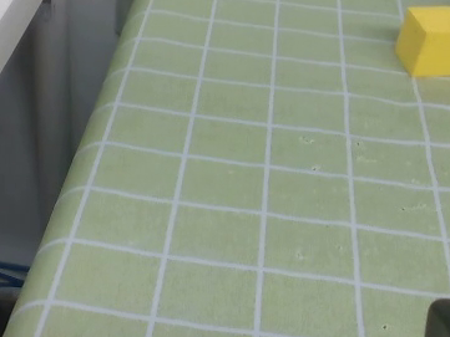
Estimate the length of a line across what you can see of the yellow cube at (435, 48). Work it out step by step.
Physical span ≈ 5.0 cm
Edge pixels: (435, 6), (435, 75)
Apparent span = 75 - 6 = 69 px
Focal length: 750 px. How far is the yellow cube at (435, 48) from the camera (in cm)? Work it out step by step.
Distance from the camera = focal length · physical span / apparent span = 750 · 5.0 / 69 = 54.3 cm
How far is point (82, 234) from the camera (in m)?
0.399
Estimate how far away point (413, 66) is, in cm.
54.1
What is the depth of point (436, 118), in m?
0.503
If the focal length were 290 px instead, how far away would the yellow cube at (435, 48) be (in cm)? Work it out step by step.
Distance from the camera = focal length · physical span / apparent span = 290 · 5.0 / 69 = 21.0 cm
